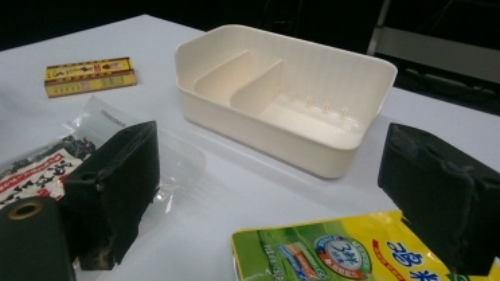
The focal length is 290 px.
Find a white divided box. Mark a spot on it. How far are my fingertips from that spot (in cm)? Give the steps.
Where the fingertips would meet: pixel (263, 143), depth ~ 11.2 cm
White divided box: pixel (285, 97), depth ~ 42.2 cm
Ahead = object depth - fingertip depth = 42.2 - 11.2 = 31.0 cm
Right of the fingertips ~ 5.7 cm
Down from the fingertips ~ -4.7 cm
Straight-line distance = sqrt(ahead**2 + right**2 + down**2) = sqrt(31.0**2 + 5.7**2 + (-4.7)**2) = 31.9 cm
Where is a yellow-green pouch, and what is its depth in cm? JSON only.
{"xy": [346, 253], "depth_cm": 21.6}
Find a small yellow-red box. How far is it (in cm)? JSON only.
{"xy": [90, 77], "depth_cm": 41.9}
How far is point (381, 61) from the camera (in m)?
0.339
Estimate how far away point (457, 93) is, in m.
1.807
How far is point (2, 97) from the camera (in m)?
0.402
